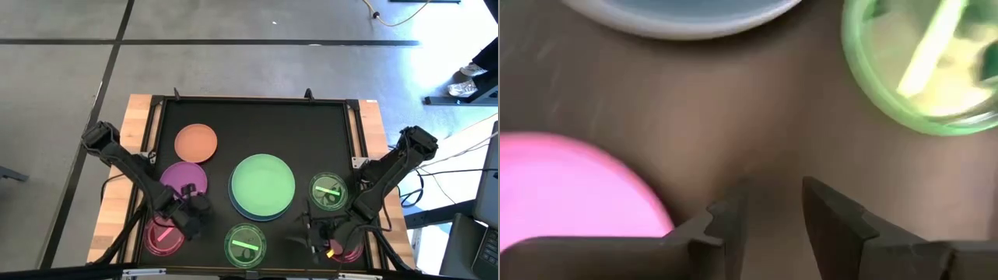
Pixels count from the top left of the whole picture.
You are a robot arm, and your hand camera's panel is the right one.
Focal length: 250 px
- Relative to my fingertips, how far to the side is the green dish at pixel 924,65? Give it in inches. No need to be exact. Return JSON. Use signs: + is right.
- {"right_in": 5}
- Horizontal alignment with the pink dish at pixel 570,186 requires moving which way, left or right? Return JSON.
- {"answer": "left"}
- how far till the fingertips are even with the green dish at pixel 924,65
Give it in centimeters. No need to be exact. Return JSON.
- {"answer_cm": 12}
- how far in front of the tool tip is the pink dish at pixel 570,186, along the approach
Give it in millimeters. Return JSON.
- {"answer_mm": 51}
